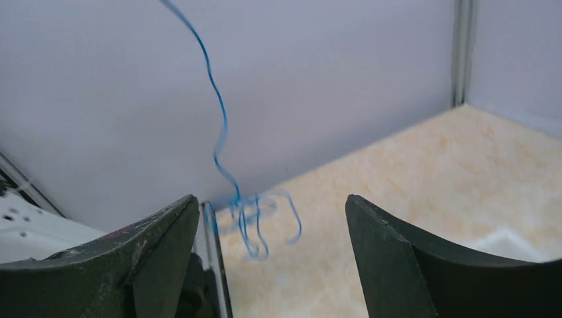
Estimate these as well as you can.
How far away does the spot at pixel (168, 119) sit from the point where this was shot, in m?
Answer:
0.588 metres.
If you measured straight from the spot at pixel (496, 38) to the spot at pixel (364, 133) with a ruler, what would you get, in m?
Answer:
0.351 metres.
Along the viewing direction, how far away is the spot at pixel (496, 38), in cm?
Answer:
62.9 centimetres.
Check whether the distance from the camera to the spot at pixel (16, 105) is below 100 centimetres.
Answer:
Yes.
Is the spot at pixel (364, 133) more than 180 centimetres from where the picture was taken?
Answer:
No.
